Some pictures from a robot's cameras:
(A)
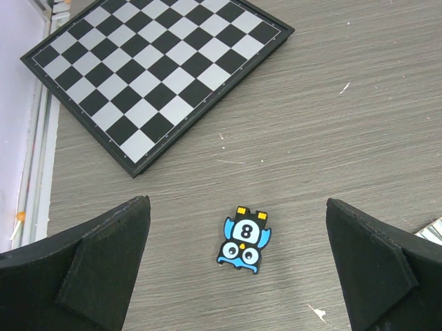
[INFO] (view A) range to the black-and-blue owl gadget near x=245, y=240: 33.2 cm
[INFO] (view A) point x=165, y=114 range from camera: 41.1 cm
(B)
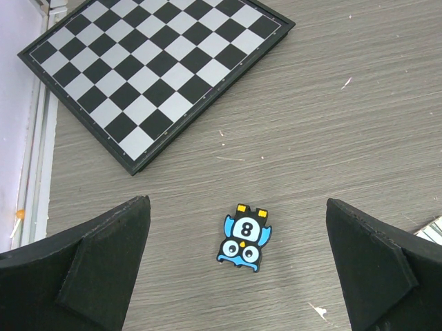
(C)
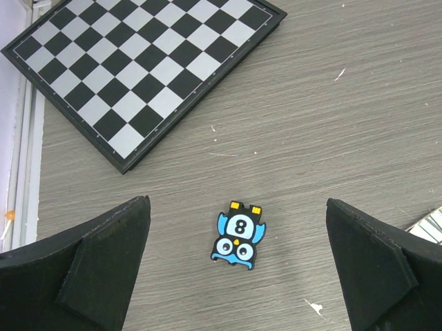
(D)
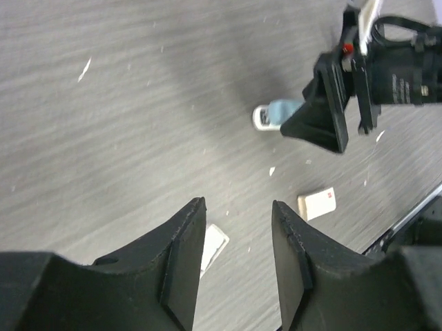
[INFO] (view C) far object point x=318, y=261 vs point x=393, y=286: point x=318, y=261
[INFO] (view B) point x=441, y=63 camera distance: 38.4 cm
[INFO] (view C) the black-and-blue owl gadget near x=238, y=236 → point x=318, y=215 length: 9.5 cm
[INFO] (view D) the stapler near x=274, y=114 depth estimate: 36.4 cm
